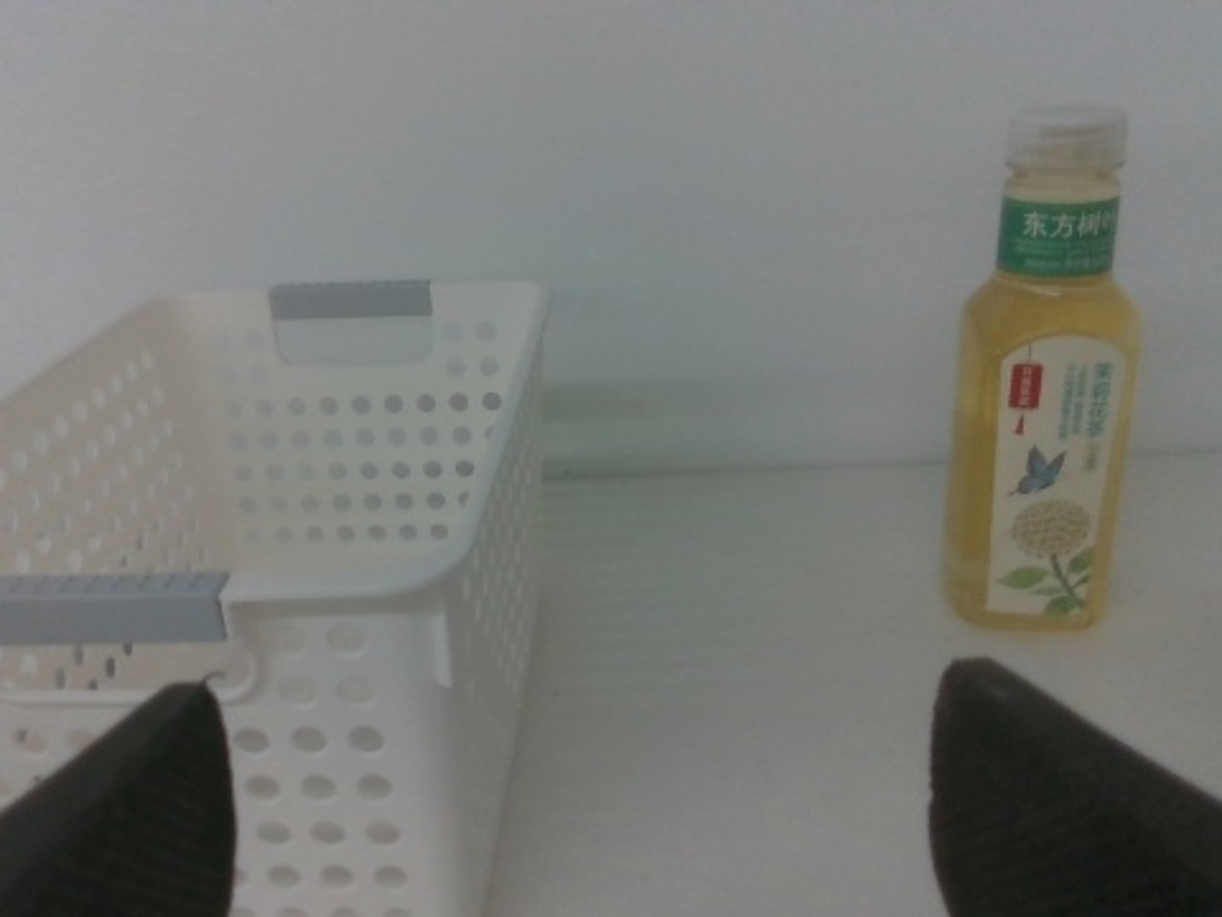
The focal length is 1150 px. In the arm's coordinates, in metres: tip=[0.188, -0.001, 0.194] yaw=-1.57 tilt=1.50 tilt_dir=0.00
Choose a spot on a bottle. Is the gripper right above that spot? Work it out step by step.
Bottle: at (1050, 317)
Where the gripper would land: below the image
Error right in the image ≈ 0.182 m
Error up in the image ≈ 0.316 m
Image right, in the arm's axes = (cos(yaw), sin(yaw)) = (cos(-1.57), sin(-1.57)) = (0.001, -1.000)
Image up, in the arm's axes = (-sin(yaw), cos(yaw)) = (1.000, 0.001)
Move = error right * image right + error up * image up = 0.182 * (0.001, -1.000) + 0.316 * (1.000, 0.001) = (0.316, -0.182) m
Goal = tip + move = (0.188, -0.001) + (0.316, -0.182) = (0.504, -0.183) m
Distance to move = sqrt(0.316^2 + (-0.182)^2) = 0.365 m
Lined up (within 0.02 m)? 0.365 >= 0.02, so no
